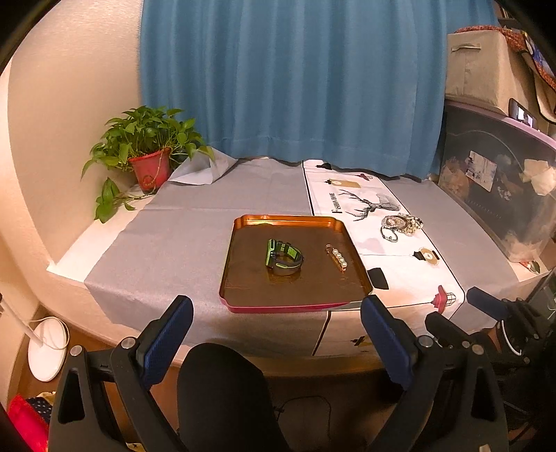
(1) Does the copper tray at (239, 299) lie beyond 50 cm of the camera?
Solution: no
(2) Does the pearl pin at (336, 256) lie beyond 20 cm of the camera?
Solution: yes
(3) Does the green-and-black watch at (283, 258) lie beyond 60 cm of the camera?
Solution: no
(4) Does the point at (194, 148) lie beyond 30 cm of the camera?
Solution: yes
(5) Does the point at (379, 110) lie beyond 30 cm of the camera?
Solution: yes
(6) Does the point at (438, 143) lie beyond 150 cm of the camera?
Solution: no
